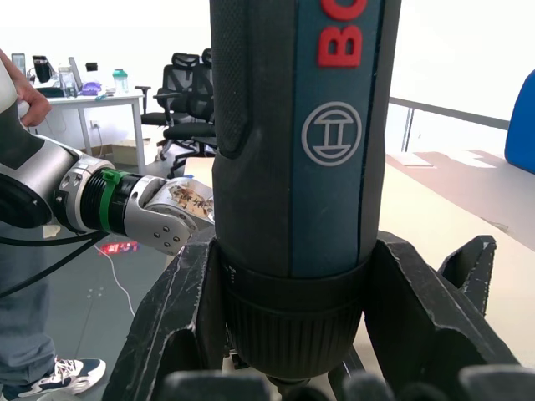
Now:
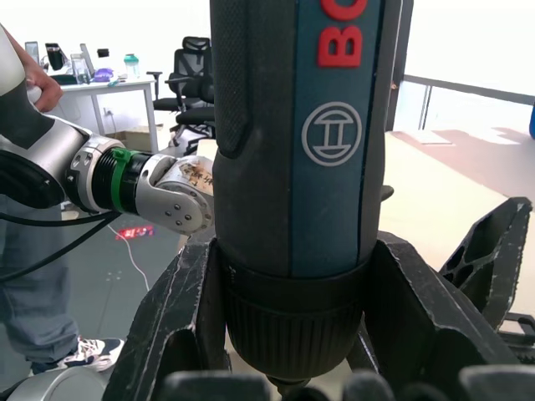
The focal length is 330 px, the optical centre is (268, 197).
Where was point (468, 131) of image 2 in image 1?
[448, 154]
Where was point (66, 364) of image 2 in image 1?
[41, 387]
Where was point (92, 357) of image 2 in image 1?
[69, 379]
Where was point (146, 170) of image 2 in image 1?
[136, 192]
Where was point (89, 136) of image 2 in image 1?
[79, 157]
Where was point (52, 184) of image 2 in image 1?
[40, 204]
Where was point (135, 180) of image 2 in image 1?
[125, 202]
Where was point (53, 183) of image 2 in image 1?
[41, 203]
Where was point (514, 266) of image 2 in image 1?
[481, 299]
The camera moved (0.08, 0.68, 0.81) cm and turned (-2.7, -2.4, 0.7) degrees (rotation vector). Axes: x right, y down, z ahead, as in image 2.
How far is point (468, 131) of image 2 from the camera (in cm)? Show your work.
Match in image 1: (448, 154)
Lens distortion: small
With the camera's turn undone = (448, 154) rotated by (2.7, 2.4, -0.7) degrees = (467, 134)
Disparity in y = 134 - 131 = 3 px, too small to triangulate
Depth ~ 69.9 cm
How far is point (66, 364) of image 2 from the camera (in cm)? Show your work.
Match in image 1: (41, 387)
Lens distortion: small
With the camera's turn undone = (41, 387) rotated by (2.7, 2.4, -0.7) degrees = (68, 365)
Disparity in x = 68 - 66 = 2 px, too small to triangulate
Depth ~ 93.7 cm
